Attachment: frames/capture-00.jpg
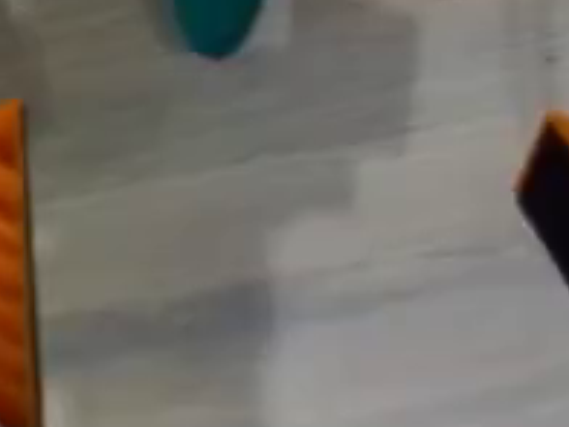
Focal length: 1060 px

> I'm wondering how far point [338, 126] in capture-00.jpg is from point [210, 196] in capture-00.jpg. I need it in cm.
5.3 cm
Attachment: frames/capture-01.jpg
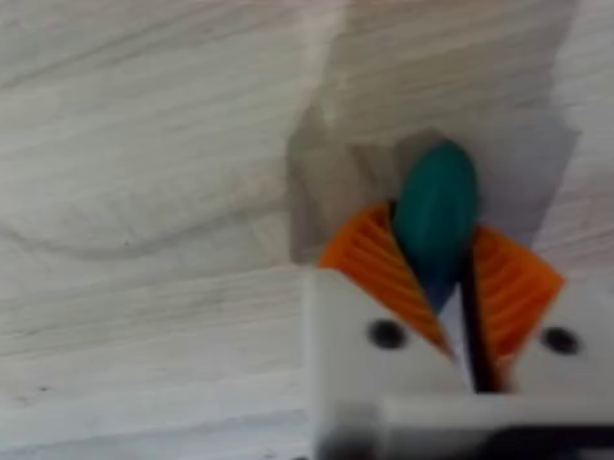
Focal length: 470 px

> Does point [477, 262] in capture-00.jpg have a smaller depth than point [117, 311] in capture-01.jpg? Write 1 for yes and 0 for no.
0
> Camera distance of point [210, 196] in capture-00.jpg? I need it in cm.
39.2 cm
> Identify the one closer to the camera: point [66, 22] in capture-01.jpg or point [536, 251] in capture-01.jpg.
point [66, 22] in capture-01.jpg
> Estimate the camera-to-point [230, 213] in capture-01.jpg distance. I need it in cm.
18.9 cm
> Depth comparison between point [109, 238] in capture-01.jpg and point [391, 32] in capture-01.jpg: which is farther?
point [109, 238] in capture-01.jpg
